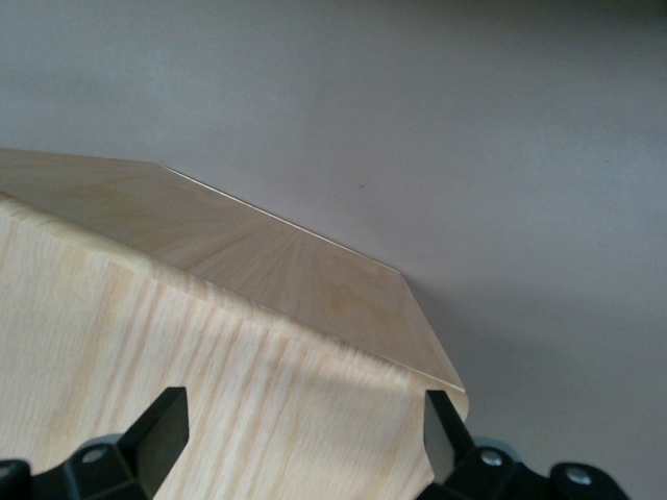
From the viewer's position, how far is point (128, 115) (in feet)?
1.411

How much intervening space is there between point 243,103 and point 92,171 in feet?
0.570

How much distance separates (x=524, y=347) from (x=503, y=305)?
0.051m

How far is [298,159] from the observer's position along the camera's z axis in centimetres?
42.5

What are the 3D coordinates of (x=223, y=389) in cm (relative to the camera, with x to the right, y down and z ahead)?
(-5.6, 6.9, 20.1)

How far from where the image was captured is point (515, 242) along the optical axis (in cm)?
43.1

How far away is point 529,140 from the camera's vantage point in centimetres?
41.8

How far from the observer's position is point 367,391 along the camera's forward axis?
191mm

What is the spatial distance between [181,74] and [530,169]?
367 mm

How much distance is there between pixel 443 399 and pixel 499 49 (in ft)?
1.258

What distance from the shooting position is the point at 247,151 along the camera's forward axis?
425mm

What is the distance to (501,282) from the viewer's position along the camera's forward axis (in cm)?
43.6

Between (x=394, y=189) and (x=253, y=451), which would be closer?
(x=253, y=451)

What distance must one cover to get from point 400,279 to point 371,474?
0.231m

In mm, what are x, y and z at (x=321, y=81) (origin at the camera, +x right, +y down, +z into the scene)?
(-18, -165, 412)

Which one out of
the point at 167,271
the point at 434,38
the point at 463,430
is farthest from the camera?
the point at 434,38

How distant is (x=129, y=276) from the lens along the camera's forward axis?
18.7 cm

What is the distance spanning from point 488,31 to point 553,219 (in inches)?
7.76

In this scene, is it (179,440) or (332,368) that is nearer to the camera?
(179,440)

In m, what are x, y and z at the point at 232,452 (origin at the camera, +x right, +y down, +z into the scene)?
(-0.053, 0.102, 0.207)

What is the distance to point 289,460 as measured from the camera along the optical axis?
20.5 centimetres

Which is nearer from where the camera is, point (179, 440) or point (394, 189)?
point (179, 440)

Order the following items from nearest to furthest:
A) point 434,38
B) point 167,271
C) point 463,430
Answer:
point 463,430 < point 167,271 < point 434,38
